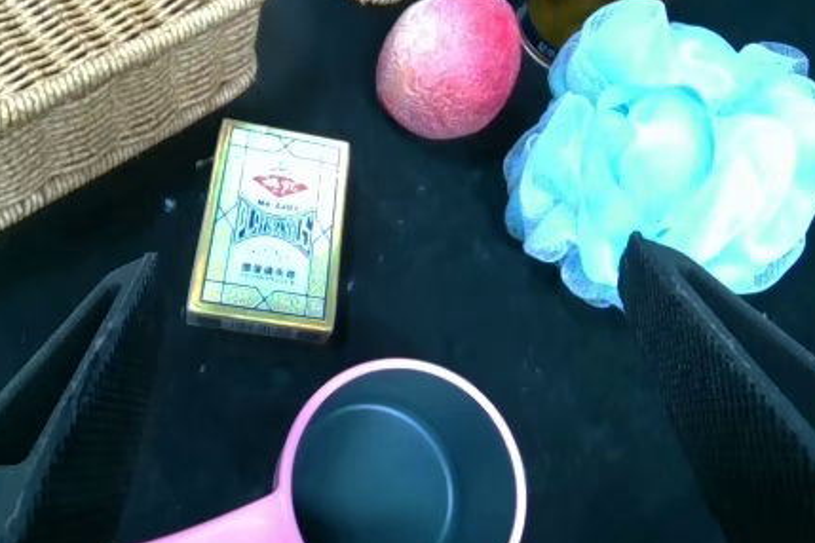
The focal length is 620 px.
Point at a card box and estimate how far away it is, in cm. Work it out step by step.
Pixel: (270, 228)
Edges: (203, 220), (340, 243)
Apparent size = sqrt((340 - 203)^2 + (243 - 220)^2) = 139 px
Real size: about 6.0 cm
Distance from the camera = focal length * real size / apparent size = 620 * 6.0 / 139 = 26.8 cm
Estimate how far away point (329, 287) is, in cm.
26.2
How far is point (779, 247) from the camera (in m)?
0.248
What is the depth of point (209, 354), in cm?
26.0
